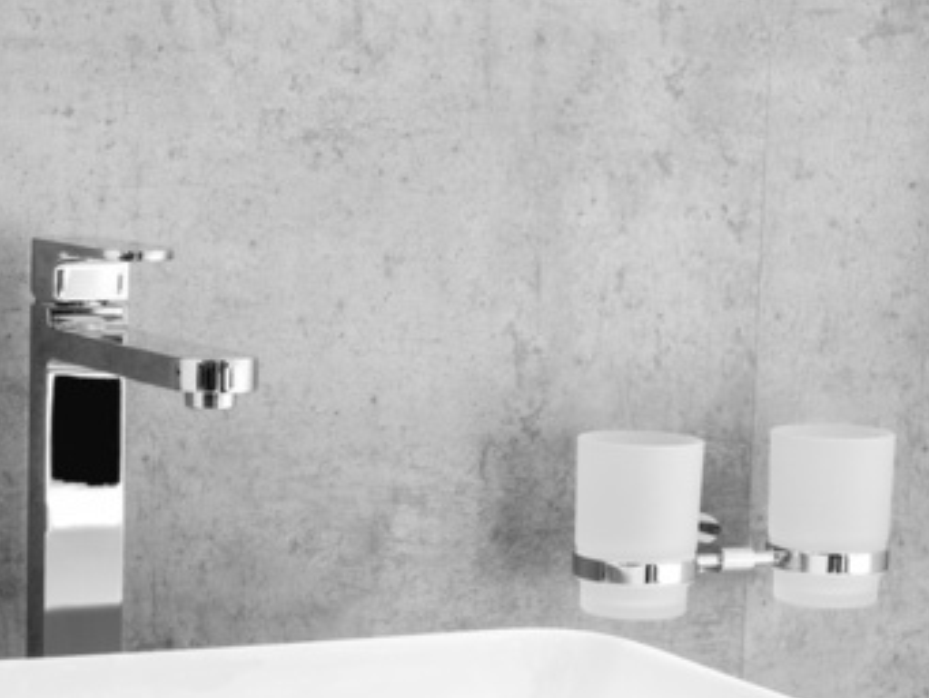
> Need the bigger of the chrome tumbler holder at pixel (726, 563) and the frosted glass cup at pixel (636, 516). Use a full sentence.
Of the chrome tumbler holder at pixel (726, 563) and the frosted glass cup at pixel (636, 516), the bigger one in real life is the chrome tumbler holder.
> Could a parallel gripper set to 0.04 m close around the frosted glass cup at pixel (636, 516)? (yes/no)
no
> Work out how far the chrome tumbler holder at pixel (726, 563) is from the camera's viewpoint. Use m. Roughly is fine. Use a full sentence.
Looking through the camera, the chrome tumbler holder at pixel (726, 563) is about 1.8 m away.
